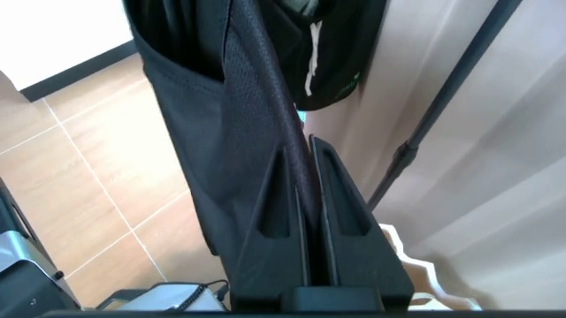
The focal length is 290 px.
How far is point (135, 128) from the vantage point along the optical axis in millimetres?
1548

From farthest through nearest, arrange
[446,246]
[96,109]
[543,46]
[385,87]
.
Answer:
1. [96,109]
2. [446,246]
3. [385,87]
4. [543,46]

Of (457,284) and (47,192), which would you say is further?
(47,192)

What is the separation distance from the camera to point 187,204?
51.93 inches

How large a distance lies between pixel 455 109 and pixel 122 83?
178.9 centimetres

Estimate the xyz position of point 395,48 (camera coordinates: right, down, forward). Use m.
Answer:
(0.270, -0.266, 0.669)

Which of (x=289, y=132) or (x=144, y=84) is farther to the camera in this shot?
(x=144, y=84)

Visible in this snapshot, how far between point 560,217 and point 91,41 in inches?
86.00

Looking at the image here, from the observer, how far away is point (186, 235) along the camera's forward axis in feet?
4.09

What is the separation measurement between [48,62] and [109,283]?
127.1cm

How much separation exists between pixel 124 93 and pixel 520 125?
1840 mm

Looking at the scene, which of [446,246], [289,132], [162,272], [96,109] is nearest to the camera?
[289,132]

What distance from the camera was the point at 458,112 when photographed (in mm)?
644

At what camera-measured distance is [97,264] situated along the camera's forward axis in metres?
1.17

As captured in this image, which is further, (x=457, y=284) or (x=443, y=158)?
(x=457, y=284)

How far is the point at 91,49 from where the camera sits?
1678 mm

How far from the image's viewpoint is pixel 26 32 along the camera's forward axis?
4.623 feet

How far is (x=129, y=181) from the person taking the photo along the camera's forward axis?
137.7 cm

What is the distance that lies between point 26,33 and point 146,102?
629 millimetres

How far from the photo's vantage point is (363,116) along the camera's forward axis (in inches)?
35.11

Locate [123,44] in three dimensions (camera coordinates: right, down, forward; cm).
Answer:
(-101.5, -74.5, 180.5)

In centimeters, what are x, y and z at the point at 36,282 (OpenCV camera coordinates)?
(-31.0, 15.4, 35.4)

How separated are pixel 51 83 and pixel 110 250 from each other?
1.09 meters
